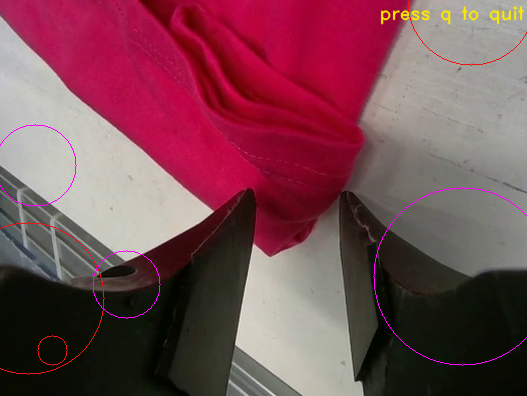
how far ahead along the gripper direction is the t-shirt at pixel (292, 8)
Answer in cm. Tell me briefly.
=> The approach-axis offset between the TCP and the t-shirt at pixel (292, 8) is 4.2cm.
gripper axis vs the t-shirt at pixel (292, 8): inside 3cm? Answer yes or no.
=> No.
